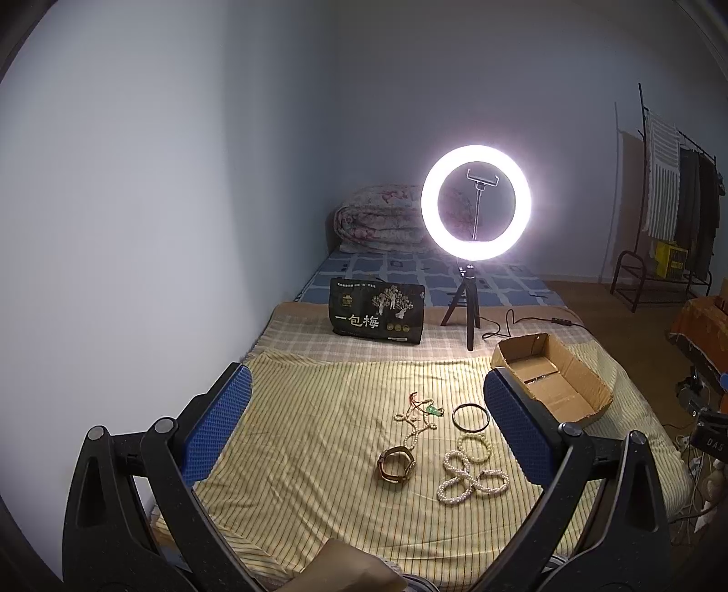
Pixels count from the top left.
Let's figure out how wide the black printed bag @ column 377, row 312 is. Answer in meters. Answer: 0.147 meters
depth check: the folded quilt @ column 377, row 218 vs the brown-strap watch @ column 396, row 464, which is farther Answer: The folded quilt
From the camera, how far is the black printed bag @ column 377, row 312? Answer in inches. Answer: 27.1 inches
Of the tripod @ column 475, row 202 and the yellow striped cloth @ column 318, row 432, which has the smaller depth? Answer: The yellow striped cloth
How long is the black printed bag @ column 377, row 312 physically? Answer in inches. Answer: 9.4 inches
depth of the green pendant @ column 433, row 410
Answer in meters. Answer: 0.477 meters
